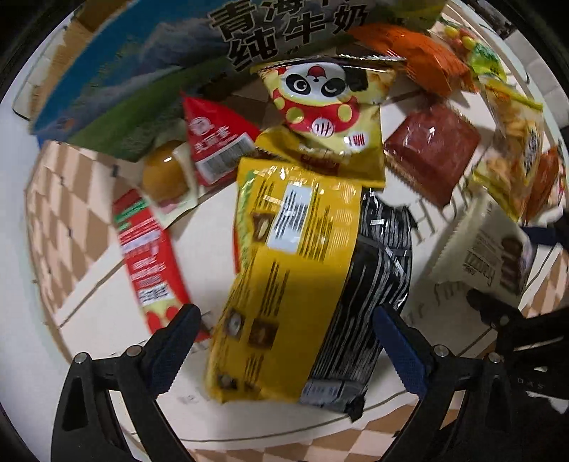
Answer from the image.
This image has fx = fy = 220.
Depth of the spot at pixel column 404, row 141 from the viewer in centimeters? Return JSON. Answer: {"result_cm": 13.1}
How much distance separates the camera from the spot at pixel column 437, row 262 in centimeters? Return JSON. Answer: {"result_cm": 13.7}
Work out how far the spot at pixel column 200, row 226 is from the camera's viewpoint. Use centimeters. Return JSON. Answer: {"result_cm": 15.5}
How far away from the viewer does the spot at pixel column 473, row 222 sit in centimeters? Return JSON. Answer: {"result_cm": 12.8}
